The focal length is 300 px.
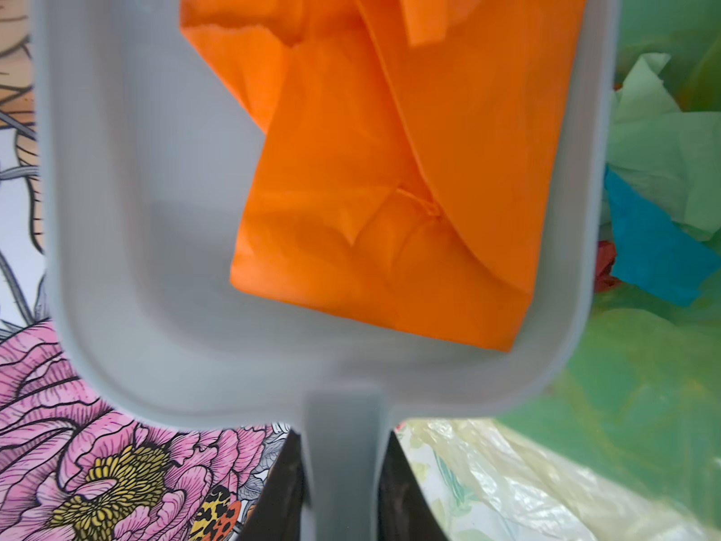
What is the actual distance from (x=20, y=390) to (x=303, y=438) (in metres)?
0.26

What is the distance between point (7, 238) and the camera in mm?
170

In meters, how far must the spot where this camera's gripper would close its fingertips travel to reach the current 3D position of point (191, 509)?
0.38

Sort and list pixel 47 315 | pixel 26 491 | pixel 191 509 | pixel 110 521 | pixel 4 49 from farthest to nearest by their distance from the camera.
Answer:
pixel 191 509 → pixel 110 521 → pixel 26 491 → pixel 47 315 → pixel 4 49

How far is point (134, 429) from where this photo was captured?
0.27 metres

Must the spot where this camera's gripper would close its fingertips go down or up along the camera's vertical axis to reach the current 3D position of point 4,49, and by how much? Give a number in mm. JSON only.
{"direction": "up", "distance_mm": 163}

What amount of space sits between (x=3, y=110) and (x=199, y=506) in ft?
1.30

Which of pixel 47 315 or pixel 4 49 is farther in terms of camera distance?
pixel 47 315

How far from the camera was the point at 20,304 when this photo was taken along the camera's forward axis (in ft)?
0.60

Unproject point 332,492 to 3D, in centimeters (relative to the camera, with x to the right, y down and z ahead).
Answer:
(-0.7, 4.8, 7.2)

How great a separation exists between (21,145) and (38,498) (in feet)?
0.81

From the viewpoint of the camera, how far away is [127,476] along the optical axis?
0.27 metres

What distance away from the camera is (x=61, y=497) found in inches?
9.25

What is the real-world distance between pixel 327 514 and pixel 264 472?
0.43m

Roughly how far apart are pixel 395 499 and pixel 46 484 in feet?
1.04

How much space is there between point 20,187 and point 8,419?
5.90 inches

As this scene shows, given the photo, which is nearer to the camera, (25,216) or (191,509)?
(25,216)

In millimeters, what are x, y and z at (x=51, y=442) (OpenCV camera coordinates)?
(-235, 122, 218)

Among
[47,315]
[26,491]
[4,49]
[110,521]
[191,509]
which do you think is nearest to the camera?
[4,49]

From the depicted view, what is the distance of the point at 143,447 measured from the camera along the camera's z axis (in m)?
0.28

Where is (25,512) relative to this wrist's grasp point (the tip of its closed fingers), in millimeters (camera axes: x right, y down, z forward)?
(-247, 124, 123)

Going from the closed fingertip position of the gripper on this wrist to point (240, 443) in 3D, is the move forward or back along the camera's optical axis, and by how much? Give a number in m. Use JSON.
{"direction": "forward", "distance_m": 0.278}

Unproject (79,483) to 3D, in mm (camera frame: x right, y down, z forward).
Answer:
(-235, 166, 243)

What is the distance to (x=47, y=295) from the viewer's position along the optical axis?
191 millimetres

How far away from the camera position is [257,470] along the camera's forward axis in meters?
0.41

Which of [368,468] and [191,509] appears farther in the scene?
[191,509]

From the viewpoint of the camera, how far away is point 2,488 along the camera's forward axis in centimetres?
20.4
